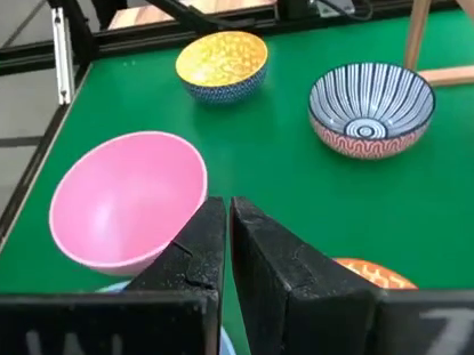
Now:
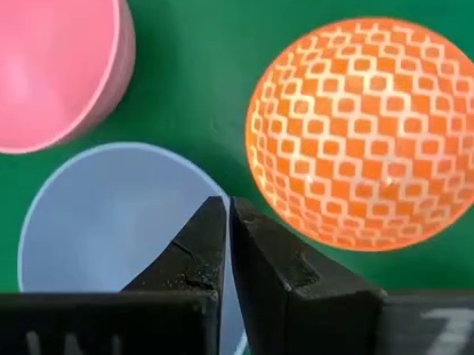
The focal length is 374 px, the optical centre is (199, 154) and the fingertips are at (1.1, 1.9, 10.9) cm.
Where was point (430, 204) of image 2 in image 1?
out of view
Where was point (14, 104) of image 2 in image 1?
[91, 235]
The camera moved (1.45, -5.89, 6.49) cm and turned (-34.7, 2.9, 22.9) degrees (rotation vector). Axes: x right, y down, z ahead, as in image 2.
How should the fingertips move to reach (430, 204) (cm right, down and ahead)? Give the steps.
Match in image 1: out of view, so can't triangulate
Estimated depth ~ 16.9 cm
Right of the camera ~ 10.6 cm
Down from the camera ~ 2.3 cm
Offset = (right, down, depth) - fingertips = (10.6, 2.3, 16.9) - (1.1, 1.9, 10.9) = (9.5, 0.4, 6.0) cm
Between the fingers? no
